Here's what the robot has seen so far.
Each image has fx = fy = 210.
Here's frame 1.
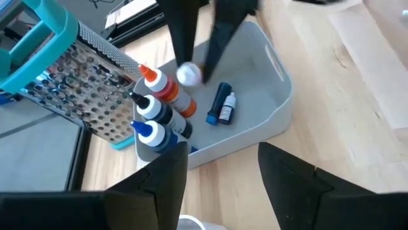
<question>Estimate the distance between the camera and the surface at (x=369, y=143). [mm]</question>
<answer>Approx. 222 millimeters.</answer>
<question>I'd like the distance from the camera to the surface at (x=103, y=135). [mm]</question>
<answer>Approx. 350 millimeters.</answer>
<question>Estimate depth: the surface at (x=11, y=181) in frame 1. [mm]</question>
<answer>Approx. 2063 millimeters.</answer>
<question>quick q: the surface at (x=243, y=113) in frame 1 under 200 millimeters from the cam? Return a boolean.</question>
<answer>False</answer>
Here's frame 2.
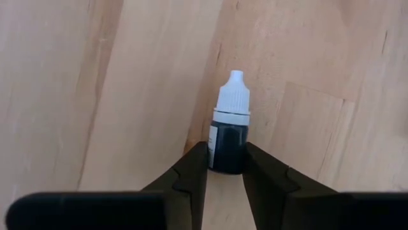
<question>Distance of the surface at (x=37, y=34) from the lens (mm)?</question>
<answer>Approx. 88 millimeters.</answer>
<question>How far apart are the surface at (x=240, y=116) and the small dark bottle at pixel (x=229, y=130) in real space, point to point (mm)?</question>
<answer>Approx. 8 millimeters.</answer>
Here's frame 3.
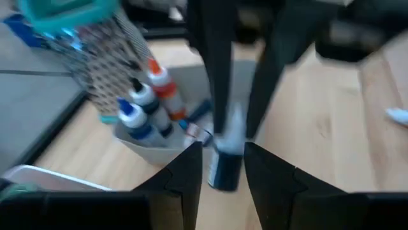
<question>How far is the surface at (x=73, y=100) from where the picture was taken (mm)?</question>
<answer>Approx. 448 millimeters.</answer>
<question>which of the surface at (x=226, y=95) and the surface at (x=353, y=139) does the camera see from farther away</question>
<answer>The surface at (x=353, y=139).</answer>
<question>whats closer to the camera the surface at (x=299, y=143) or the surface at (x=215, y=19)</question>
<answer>The surface at (x=215, y=19).</answer>
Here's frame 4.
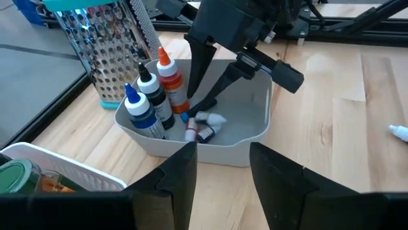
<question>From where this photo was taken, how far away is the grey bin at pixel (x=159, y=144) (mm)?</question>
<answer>Approx. 270 millimeters.</answer>
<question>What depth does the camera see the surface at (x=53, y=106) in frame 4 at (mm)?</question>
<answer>Approx. 397 millimeters.</answer>
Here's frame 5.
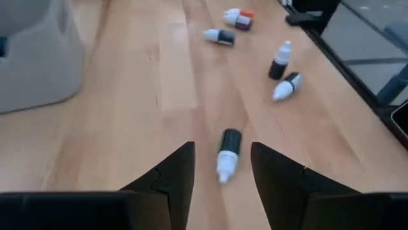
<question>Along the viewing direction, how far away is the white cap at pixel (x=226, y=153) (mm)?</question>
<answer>Approx. 177 millimeters.</answer>
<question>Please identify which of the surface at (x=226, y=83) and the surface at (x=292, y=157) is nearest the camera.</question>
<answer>The surface at (x=292, y=157).</answer>
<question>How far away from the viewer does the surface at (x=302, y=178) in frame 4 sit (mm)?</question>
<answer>Approx. 66 millimeters.</answer>
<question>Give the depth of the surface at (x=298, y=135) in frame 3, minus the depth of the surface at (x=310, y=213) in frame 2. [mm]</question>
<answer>250 millimeters.</answer>
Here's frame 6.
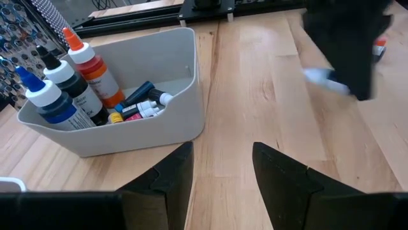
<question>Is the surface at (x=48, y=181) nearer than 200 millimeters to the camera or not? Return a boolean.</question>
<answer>False</answer>
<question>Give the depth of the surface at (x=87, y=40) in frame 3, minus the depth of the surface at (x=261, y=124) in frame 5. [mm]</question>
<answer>72 millimeters.</answer>
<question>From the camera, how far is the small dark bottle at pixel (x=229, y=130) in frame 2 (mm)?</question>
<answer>Approx. 90 millimeters.</answer>
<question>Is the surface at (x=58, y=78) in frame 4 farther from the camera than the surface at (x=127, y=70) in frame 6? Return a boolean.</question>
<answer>True</answer>
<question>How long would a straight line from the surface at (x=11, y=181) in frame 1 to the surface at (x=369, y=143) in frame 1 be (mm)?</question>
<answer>Approx. 2891 millimeters.</answer>
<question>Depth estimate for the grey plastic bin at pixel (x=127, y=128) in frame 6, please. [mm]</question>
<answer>Approx. 221 millimeters.</answer>
